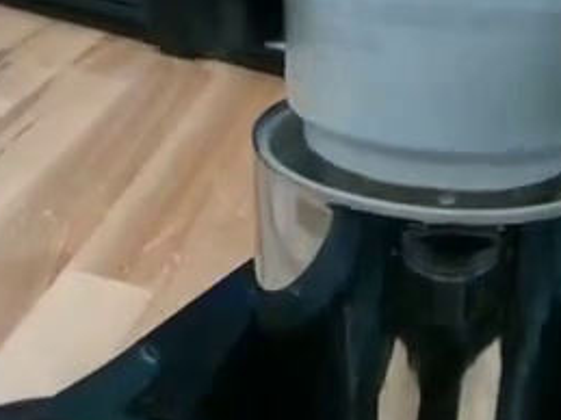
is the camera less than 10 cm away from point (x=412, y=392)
Yes.
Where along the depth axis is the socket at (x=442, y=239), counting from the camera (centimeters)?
Around 6.8 cm.
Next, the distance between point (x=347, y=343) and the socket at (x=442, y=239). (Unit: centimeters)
Around 1.5 cm.
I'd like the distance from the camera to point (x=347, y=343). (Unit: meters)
Around 0.072 m.
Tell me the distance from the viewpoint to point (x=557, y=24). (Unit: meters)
Around 0.063 m.
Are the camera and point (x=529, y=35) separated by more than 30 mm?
Yes.
